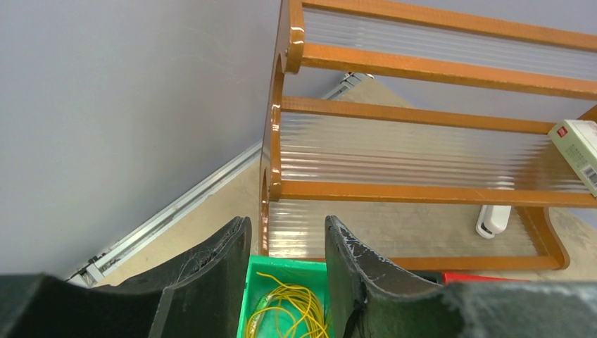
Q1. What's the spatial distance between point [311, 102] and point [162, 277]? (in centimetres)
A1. 33.9 cm.

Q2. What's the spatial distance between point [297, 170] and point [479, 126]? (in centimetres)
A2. 28.1 cm.

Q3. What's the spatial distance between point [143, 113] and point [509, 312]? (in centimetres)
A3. 37.9 cm.

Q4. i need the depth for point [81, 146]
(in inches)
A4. 12.0 in.

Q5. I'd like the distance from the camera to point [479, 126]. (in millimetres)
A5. 430 mm.

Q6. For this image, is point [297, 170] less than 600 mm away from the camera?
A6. Yes.

